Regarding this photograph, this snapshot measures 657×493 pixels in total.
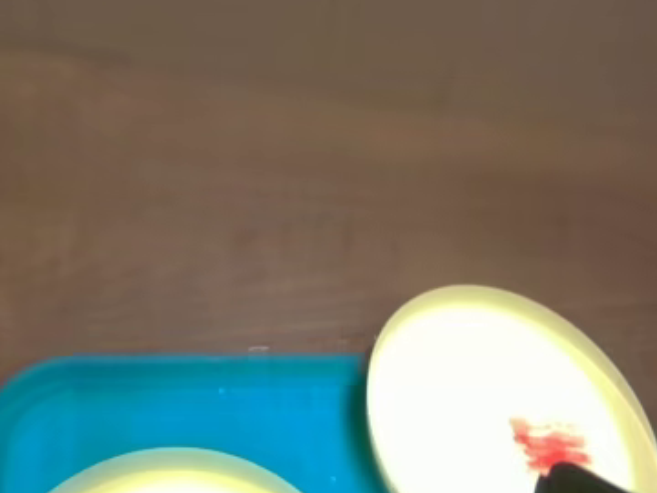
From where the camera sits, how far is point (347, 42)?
1.961ft

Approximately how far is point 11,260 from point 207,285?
13.1 centimetres

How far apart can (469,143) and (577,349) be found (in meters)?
0.281

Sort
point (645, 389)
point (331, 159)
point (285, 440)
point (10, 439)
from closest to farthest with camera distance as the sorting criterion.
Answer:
point (10, 439)
point (285, 440)
point (645, 389)
point (331, 159)

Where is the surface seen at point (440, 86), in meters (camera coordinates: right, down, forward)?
(0.115, -0.167, 0.653)

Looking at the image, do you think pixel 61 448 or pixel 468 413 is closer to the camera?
pixel 61 448

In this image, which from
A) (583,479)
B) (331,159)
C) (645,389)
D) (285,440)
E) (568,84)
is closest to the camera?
(583,479)

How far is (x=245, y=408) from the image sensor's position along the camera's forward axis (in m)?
0.345

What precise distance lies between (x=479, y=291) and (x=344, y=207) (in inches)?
5.58

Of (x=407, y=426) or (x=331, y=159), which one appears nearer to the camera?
(x=407, y=426)

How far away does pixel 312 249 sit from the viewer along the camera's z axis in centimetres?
46.0

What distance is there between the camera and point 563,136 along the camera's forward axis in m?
0.699

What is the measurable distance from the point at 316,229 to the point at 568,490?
1.282ft

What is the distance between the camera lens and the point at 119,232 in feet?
1.354

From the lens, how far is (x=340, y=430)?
0.354 metres

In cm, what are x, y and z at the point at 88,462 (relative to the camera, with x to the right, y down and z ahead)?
(-12.6, 11.4, 29.3)

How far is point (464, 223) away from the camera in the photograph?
53.7cm

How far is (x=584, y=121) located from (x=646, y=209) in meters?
0.135

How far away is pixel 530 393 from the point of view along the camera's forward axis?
0.401 metres

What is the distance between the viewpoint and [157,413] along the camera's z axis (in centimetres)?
32.4

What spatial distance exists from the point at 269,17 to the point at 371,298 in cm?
29.4

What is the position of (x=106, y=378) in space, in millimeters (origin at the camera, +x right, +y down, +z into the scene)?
(-127, 76, 324)

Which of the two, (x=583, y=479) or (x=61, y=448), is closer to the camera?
(x=583, y=479)
